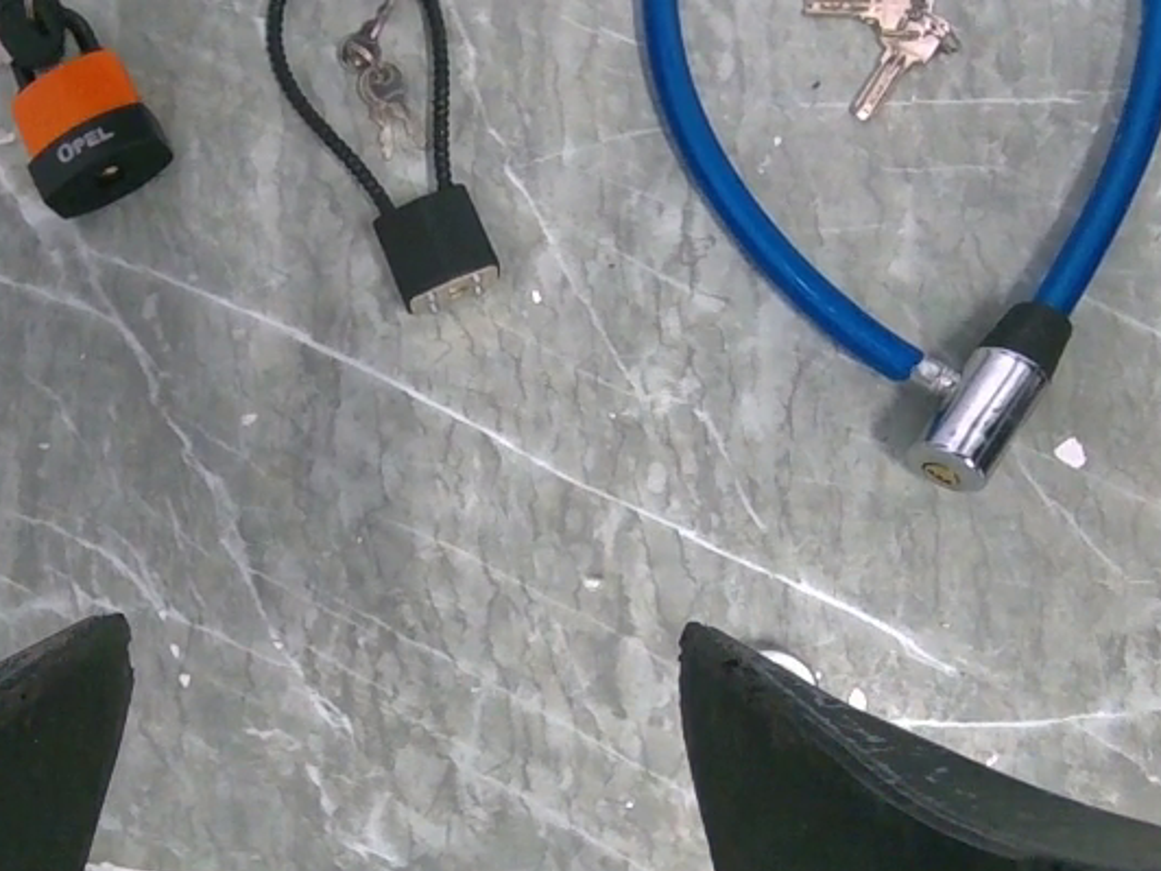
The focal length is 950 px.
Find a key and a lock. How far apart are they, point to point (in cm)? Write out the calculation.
Key: pixel (915, 53), depth ≈ 31.2 cm
Lock: pixel (92, 136), depth ≈ 31.4 cm
Difference in the image plane ≈ 27.7 cm
Depth difference = 31.4 - 31.2 = 0.2 cm
Total distance = √(difference in the image plane² + depth difference²) = √(27.7² + 0.2²) = 27.7 cm
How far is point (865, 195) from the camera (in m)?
0.314
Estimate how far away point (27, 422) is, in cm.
33.8
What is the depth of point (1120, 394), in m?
0.305
